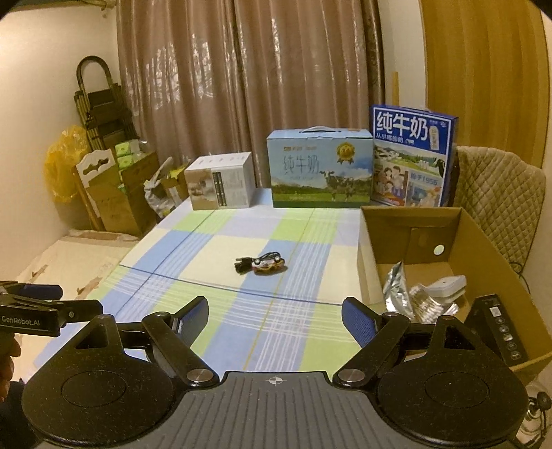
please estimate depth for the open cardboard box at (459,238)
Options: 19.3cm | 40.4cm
40.4cm
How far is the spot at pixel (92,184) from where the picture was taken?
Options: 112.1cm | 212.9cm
112.1cm
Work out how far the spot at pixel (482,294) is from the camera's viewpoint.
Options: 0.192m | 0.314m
0.314m
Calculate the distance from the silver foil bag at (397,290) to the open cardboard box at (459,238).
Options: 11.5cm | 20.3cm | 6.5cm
20.3cm
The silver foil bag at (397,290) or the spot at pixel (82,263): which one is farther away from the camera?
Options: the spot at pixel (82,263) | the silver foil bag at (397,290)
the spot at pixel (82,263)
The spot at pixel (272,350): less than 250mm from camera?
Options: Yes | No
No
